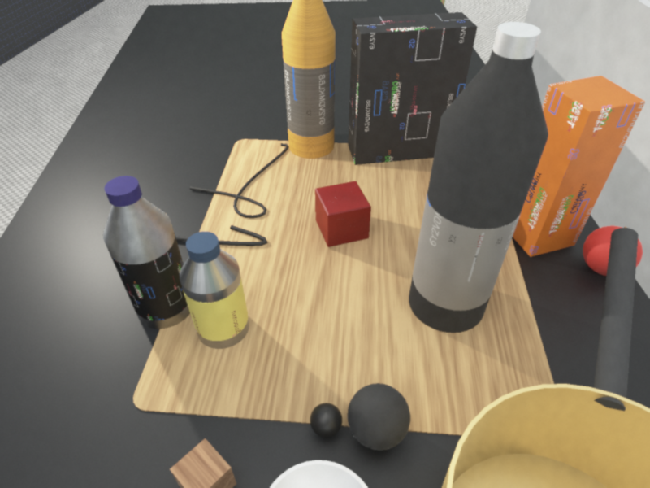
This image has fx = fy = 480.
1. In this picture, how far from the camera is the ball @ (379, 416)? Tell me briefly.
Roughly 16.0 inches.
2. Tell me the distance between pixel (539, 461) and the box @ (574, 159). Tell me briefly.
approx 12.1 inches
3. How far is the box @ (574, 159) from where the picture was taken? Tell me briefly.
Estimated at 20.3 inches.
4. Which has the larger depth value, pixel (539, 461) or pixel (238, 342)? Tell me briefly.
Pixel (238, 342).
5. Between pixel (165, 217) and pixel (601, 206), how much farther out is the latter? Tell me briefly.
Something like 24.4 inches.
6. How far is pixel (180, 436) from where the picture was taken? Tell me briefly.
17.8 inches or so.
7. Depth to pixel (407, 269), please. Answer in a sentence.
Its depth is about 23.7 inches.
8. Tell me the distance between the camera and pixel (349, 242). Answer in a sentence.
Its depth is about 25.1 inches.
